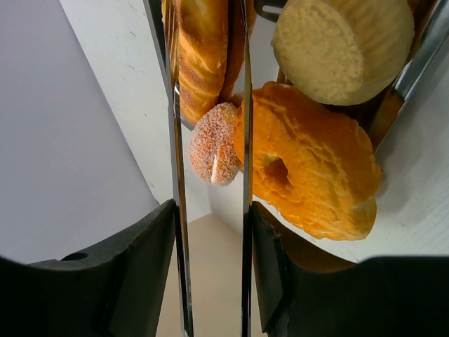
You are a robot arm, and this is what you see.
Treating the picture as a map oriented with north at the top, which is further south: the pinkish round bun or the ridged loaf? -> the pinkish round bun
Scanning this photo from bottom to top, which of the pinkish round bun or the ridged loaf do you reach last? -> the ridged loaf
